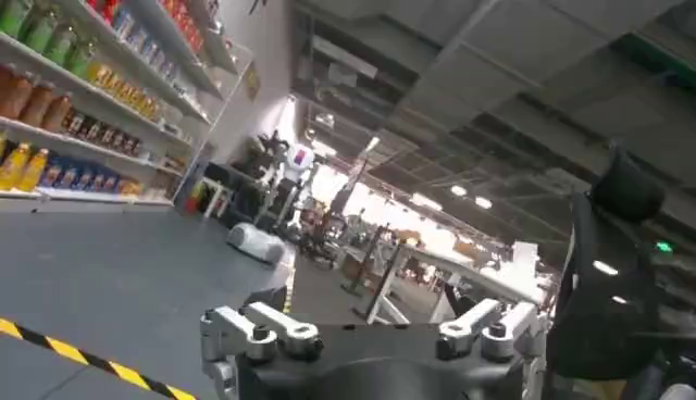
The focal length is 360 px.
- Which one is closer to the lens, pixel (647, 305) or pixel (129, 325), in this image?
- pixel (647, 305)
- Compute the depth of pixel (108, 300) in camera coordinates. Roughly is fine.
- 4 ft
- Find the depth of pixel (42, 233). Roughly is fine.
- 5 ft
